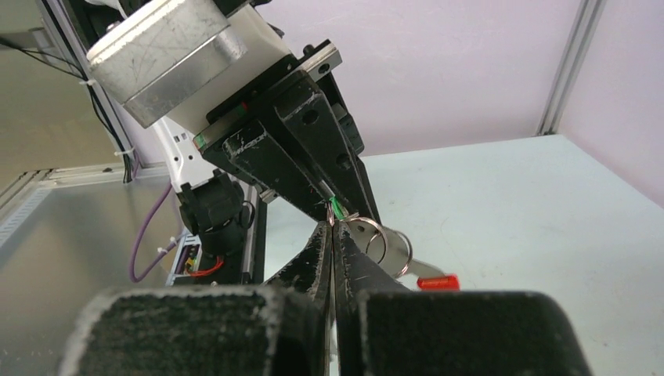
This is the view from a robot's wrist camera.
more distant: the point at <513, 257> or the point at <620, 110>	the point at <620, 110>
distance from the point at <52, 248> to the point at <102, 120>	0.271 m
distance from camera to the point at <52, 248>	0.599 m
